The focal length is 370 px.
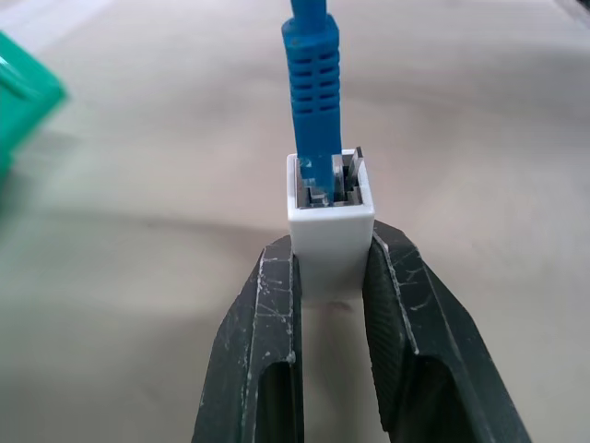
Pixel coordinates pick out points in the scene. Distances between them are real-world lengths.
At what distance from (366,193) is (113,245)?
0.079 meters

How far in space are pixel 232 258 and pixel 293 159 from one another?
0.119 ft

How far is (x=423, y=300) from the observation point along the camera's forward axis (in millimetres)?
65

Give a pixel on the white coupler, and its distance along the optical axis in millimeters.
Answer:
(328,230), 77 millimeters

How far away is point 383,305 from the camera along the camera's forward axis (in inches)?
2.76

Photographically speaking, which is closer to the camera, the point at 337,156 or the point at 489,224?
the point at 337,156

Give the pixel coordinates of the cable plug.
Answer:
(313, 91)

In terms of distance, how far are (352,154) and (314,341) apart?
4.4 cm

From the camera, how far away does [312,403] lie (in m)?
0.076

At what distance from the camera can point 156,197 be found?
0.405 feet

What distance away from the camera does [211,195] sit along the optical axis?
123mm

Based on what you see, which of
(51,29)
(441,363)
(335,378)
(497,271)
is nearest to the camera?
(441,363)

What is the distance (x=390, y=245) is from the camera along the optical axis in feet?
0.259

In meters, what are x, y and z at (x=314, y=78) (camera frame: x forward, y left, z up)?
(0.068, -0.004, 0.027)

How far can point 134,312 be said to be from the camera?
0.095m

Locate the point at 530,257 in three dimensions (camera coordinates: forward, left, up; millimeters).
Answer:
(109, -71, -10)

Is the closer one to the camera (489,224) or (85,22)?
(489,224)

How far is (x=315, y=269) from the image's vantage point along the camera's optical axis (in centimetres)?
8.5

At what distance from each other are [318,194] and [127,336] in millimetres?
59
